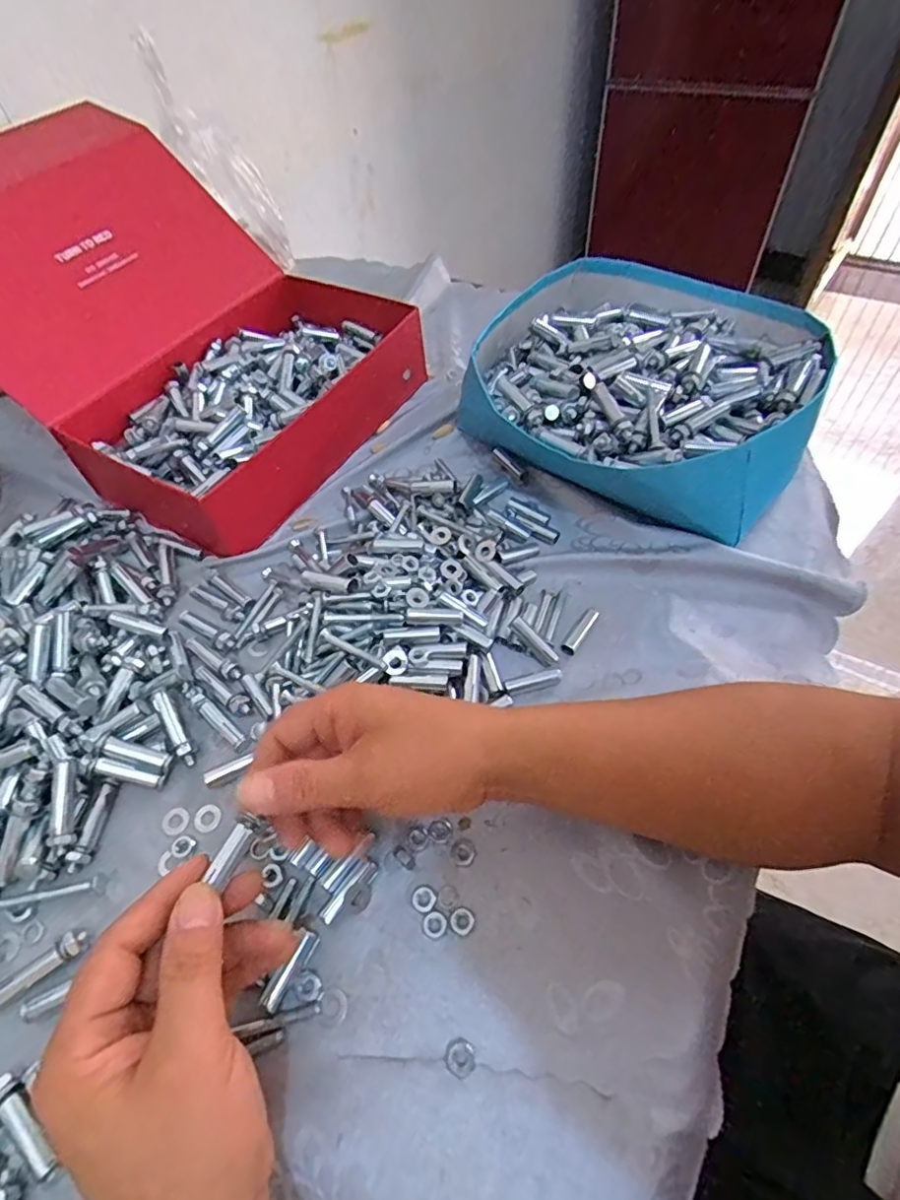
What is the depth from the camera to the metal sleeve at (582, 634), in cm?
42.1
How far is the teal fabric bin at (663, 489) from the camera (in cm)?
51.7
